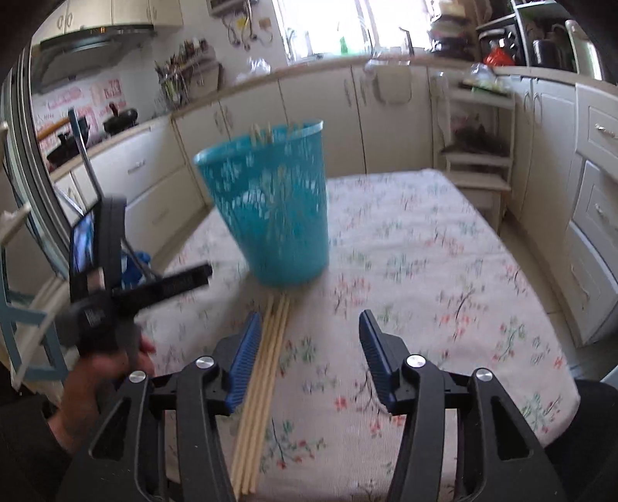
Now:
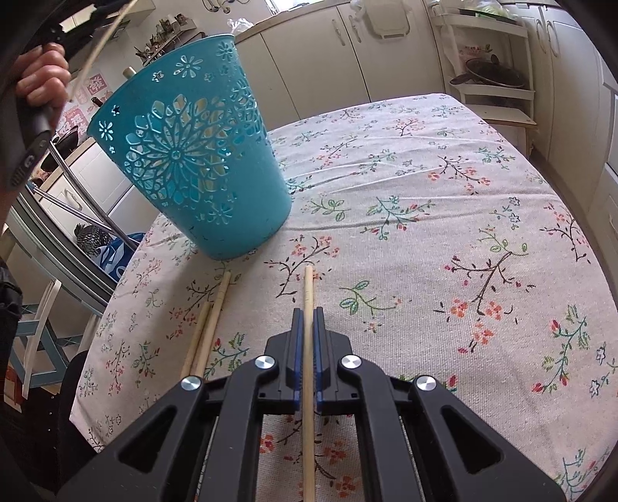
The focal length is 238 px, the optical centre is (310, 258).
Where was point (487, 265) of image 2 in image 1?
[460, 296]
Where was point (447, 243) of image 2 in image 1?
[437, 284]
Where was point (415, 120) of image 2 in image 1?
[414, 196]
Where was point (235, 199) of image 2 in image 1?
[306, 245]
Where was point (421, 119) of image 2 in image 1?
[419, 196]
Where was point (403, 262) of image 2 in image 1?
[412, 294]
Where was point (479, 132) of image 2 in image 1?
[461, 210]
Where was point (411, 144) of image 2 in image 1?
[412, 216]
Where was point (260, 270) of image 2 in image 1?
[315, 297]
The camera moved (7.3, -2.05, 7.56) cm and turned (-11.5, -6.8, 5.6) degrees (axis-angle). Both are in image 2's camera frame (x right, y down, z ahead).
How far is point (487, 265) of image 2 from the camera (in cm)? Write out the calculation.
In image 1: (460, 296)
Lens distortion: too large to triangulate
Depth ≈ 10.7 cm
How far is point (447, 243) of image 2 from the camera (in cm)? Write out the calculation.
In image 1: (437, 284)
Lens distortion: too large to triangulate
Depth ≈ 12.9 cm
